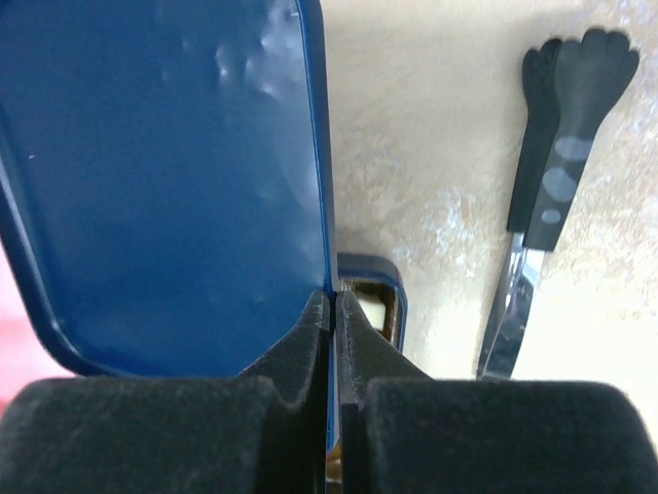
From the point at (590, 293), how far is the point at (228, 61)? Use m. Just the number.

0.283

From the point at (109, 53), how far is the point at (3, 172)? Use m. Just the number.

0.094

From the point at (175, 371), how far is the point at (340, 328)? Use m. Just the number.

0.138

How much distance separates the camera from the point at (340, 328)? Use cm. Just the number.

10.9

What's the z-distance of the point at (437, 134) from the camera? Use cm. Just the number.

30.1

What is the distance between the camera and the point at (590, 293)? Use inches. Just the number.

12.1

